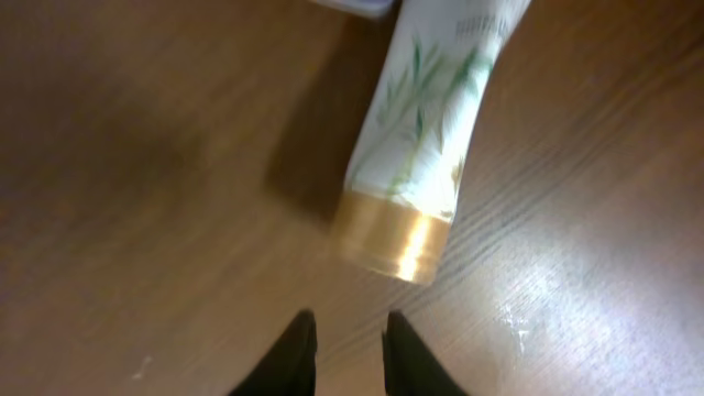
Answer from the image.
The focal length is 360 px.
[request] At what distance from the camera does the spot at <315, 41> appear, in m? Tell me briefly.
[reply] The range from the camera to the spot at <315, 41> is 0.171m.
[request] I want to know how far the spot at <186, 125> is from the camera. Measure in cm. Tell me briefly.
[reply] Relative to the camera, the spot at <186, 125> sits at a depth of 17.1cm.
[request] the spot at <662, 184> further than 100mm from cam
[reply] Yes
